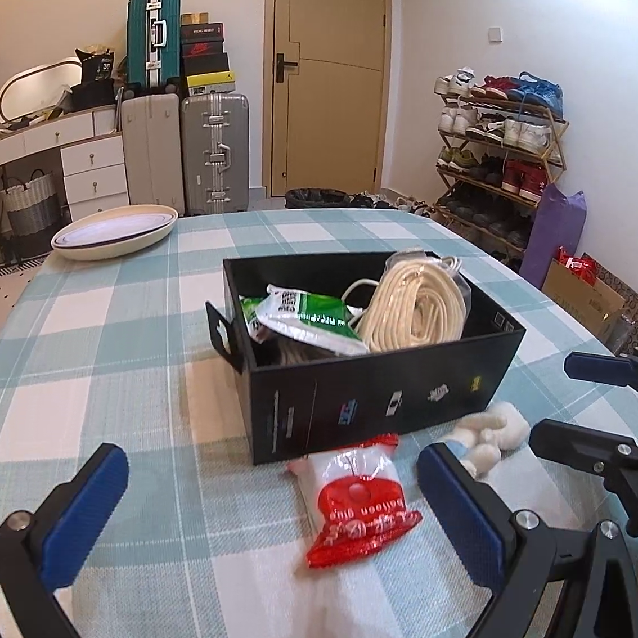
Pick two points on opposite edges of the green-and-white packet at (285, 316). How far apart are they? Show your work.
True span ≈ 6.0 cm
Opposite edges: (249, 310), (353, 328)
Apparent span = sqrt((353 - 249)^2 + (328 - 310)^2) = 106 px
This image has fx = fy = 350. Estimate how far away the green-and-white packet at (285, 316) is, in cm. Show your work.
Depth = focal length * true span / apparent span = 350 * 6.0 / 106 = 19.8 cm
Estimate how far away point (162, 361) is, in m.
0.260
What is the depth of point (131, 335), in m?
0.287
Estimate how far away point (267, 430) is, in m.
0.171
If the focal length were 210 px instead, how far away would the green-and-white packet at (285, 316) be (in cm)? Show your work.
Depth = focal length * true span / apparent span = 210 * 6.0 / 106 = 11.9 cm
